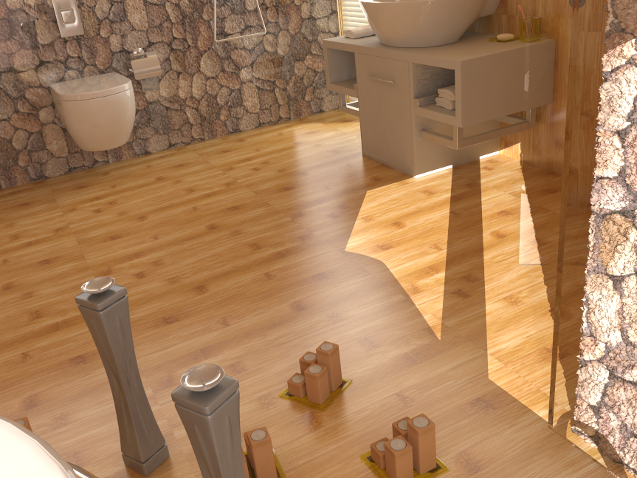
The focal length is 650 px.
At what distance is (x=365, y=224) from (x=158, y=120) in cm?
178

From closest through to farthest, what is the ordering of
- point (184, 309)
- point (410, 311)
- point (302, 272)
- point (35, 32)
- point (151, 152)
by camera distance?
1. point (410, 311)
2. point (184, 309)
3. point (302, 272)
4. point (35, 32)
5. point (151, 152)

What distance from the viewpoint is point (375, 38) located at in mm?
3322

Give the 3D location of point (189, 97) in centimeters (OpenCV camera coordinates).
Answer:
(-77, -84, 391)

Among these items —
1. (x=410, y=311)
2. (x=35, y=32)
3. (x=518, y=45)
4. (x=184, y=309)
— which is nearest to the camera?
(x=410, y=311)

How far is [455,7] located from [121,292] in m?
2.07

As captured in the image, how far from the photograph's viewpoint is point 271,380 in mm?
1772

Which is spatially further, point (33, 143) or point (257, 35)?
point (257, 35)

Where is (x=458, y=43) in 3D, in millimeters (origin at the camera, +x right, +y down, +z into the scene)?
(624, -870, 2938)

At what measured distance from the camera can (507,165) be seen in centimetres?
310

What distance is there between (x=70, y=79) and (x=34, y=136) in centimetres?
37

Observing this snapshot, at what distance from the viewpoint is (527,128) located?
197 centimetres

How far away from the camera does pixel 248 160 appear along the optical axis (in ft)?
11.8

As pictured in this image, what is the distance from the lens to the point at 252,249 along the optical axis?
8.36ft

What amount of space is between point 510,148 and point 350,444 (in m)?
2.08

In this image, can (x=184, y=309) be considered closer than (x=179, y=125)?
Yes

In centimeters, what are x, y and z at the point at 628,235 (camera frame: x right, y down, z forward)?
(54, -1, 116)

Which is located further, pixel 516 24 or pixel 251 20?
pixel 251 20

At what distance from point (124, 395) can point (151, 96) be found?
2.71 meters

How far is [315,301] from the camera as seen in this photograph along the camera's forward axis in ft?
6.99

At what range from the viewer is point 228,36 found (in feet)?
12.8

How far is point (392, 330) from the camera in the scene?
1.93 m

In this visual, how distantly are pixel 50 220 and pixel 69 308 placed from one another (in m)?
0.96
